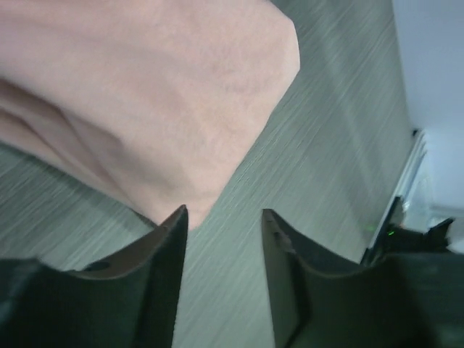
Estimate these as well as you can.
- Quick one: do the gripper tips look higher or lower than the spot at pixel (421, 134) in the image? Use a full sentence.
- The gripper tips are lower in the image.
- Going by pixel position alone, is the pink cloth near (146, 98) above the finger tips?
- Yes.
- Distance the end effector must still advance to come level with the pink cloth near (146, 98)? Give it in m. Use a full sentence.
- The gripper's remaining advance to be level with the pink cloth near (146, 98) is 0.054 m.
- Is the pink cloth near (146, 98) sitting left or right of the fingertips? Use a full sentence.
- To line up with the pink cloth near (146, 98), the gripper must shift left.
